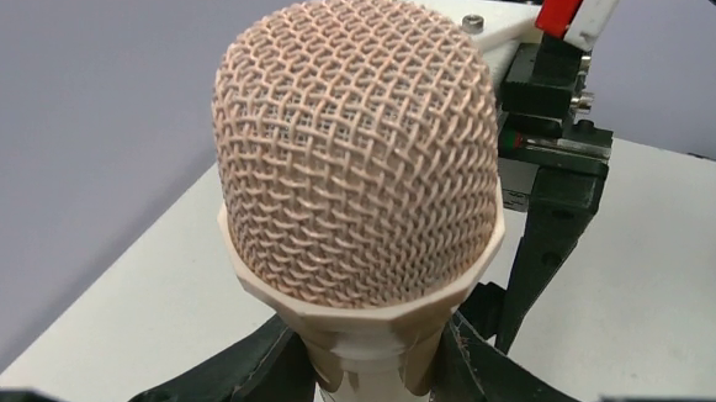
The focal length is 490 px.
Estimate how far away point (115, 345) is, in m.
0.529
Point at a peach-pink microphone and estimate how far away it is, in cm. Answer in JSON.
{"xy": [362, 216], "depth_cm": 6.5}
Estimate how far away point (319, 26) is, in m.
0.070
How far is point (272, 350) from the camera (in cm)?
9.9
